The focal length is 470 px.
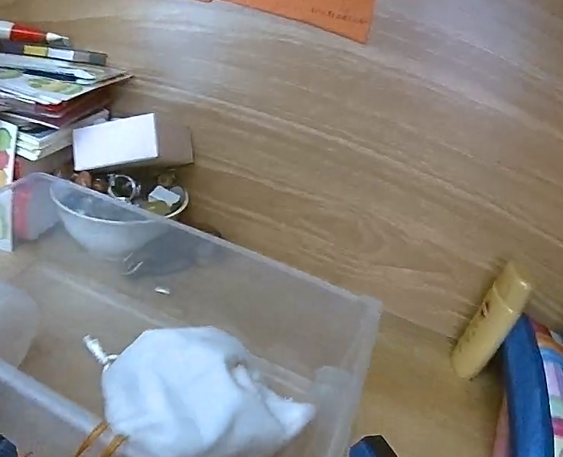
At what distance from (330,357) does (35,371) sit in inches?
7.33

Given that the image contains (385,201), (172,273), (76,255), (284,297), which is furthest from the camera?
(385,201)

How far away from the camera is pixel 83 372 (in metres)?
0.258

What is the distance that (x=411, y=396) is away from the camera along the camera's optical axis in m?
0.330

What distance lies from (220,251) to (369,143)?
15.5cm

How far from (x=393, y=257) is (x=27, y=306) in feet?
0.941

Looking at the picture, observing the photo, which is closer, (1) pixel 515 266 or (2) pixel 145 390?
(2) pixel 145 390

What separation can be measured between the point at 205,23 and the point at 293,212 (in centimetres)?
17.3

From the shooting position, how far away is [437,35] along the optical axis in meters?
0.321

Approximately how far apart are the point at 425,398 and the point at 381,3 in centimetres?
29.4

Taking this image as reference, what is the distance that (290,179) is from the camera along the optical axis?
390 millimetres

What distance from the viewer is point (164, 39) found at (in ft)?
1.200

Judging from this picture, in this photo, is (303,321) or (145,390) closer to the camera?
(145,390)

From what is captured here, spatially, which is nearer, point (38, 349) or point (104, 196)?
point (38, 349)

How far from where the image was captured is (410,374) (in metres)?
0.351

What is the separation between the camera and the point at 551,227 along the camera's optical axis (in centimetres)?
34.9

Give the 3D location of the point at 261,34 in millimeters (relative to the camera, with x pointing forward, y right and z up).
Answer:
(350, -9, 152)

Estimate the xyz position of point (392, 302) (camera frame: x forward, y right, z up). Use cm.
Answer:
(40.9, 10.0, -6.2)

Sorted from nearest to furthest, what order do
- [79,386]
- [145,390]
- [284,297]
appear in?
[145,390] → [79,386] → [284,297]

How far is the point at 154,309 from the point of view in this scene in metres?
0.326

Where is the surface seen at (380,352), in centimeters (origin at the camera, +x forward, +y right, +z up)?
(36.5, 8.2, -9.6)

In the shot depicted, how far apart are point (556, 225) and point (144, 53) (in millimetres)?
367

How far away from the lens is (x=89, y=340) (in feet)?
0.923
